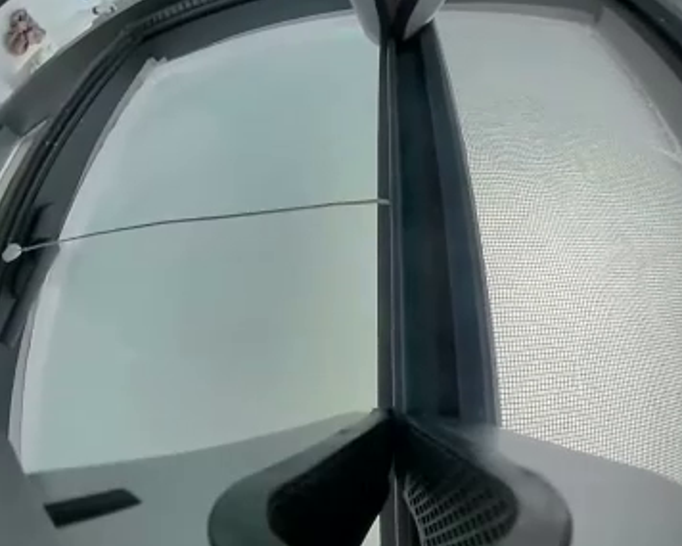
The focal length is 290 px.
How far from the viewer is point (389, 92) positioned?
0.152m

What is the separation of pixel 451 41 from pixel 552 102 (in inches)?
5.80

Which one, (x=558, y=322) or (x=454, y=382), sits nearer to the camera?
(x=454, y=382)

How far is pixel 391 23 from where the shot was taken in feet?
0.556

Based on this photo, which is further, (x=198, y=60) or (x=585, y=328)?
(x=198, y=60)

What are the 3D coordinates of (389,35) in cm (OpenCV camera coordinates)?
(2.8, -17.2, 17.2)

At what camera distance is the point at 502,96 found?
0.760ft

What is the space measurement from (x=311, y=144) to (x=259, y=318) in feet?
0.531

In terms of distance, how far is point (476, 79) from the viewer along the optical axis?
0.806 ft

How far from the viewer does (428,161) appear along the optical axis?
13.3cm

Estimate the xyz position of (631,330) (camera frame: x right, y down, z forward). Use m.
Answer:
(0.201, 0.043, 0.140)

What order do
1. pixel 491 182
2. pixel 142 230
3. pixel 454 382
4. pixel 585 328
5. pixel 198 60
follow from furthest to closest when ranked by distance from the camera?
pixel 198 60 > pixel 142 230 > pixel 491 182 > pixel 585 328 > pixel 454 382

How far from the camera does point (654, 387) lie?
0.122 meters

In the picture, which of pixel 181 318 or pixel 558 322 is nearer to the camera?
pixel 558 322

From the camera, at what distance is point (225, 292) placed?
226 mm

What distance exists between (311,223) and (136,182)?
9.33 inches

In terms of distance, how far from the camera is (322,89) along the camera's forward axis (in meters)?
0.288

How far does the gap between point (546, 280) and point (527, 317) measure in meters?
0.031

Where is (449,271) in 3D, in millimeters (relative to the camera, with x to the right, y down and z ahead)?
(46, -1, 117)

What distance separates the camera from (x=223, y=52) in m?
0.378

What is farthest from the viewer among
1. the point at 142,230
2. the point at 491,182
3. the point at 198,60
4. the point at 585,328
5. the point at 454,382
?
the point at 198,60

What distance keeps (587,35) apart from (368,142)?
0.373 meters

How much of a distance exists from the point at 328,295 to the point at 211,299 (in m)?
0.096
